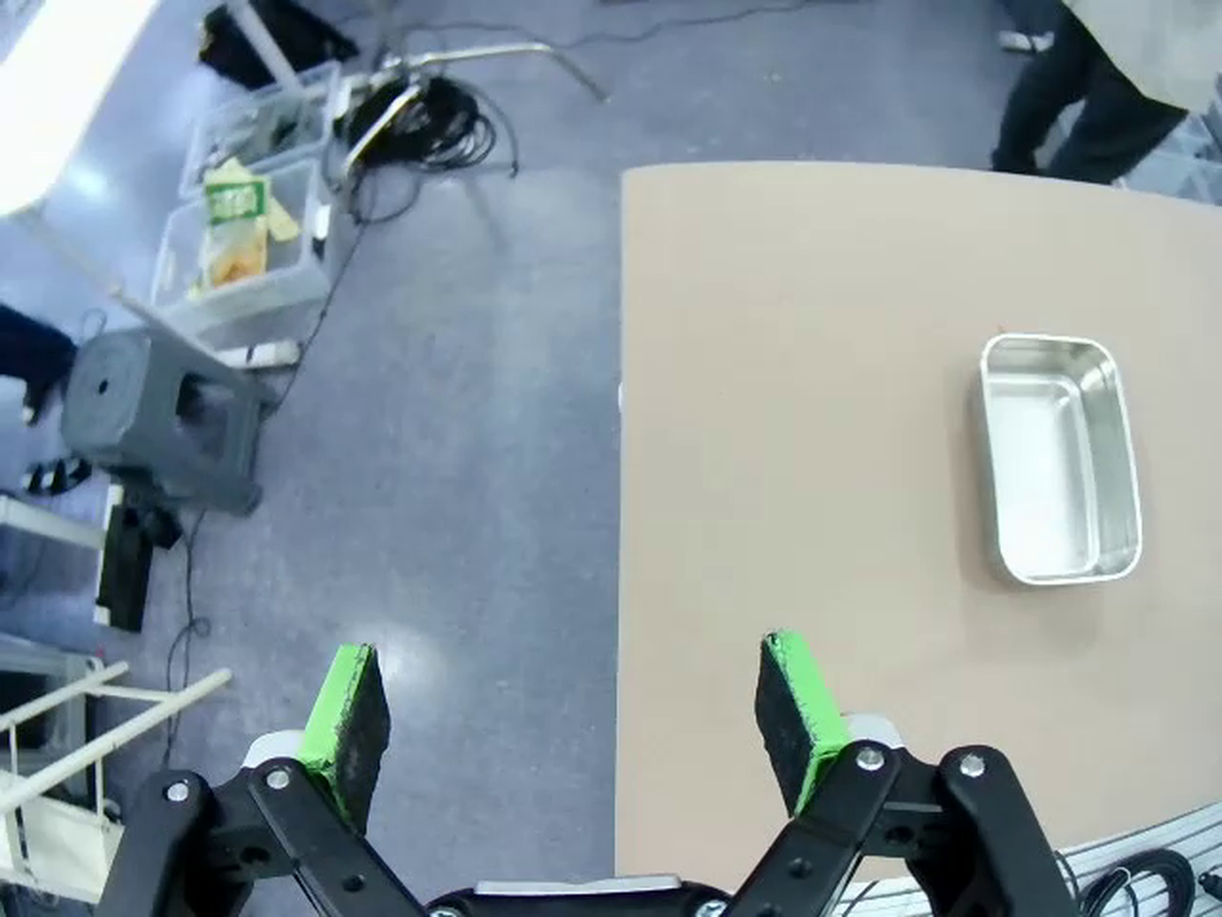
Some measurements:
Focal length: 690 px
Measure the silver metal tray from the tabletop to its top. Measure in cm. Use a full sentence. The silver metal tray stands 3.9cm high.
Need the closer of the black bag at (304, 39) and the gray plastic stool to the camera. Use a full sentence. Comparing how far the black bag at (304, 39) and the gray plastic stool are from the camera, the nearer is the gray plastic stool.
